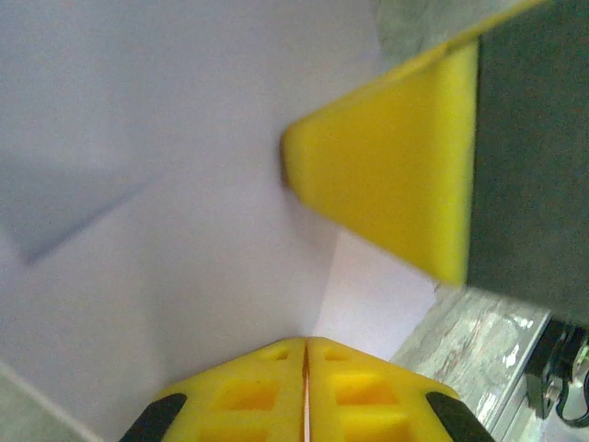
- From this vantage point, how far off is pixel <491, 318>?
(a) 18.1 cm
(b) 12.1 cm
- a
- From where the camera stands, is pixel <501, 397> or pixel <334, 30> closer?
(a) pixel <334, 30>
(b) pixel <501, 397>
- a
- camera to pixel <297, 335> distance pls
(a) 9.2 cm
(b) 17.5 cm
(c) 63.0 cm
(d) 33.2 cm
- a
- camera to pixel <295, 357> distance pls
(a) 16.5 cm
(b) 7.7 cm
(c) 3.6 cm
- b
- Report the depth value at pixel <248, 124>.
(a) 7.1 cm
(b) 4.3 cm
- a
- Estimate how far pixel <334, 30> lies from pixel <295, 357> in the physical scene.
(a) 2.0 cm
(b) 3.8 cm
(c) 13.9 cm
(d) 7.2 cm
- d
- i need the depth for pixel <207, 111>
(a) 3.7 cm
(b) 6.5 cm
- b
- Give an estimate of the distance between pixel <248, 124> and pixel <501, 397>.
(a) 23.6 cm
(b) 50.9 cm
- a
